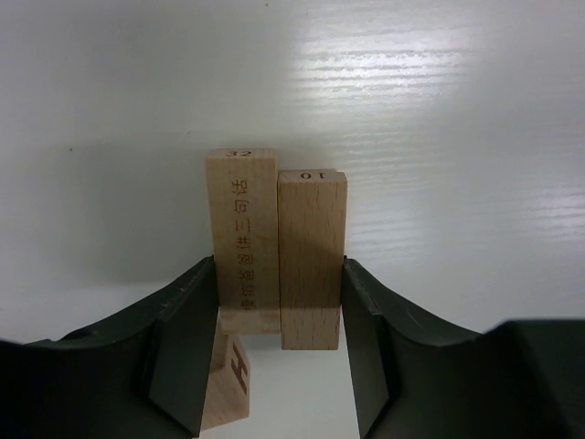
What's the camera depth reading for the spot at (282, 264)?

13.2 centimetres

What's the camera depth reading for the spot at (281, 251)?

13.0 centimetres

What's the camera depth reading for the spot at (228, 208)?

12.2 centimetres

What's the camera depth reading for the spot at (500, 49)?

12.7 centimetres

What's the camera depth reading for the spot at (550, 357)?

3.2 centimetres

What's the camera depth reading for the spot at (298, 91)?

12.7 centimetres

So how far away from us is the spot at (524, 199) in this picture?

15.2 centimetres

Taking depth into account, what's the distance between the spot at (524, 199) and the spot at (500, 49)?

6.3 centimetres

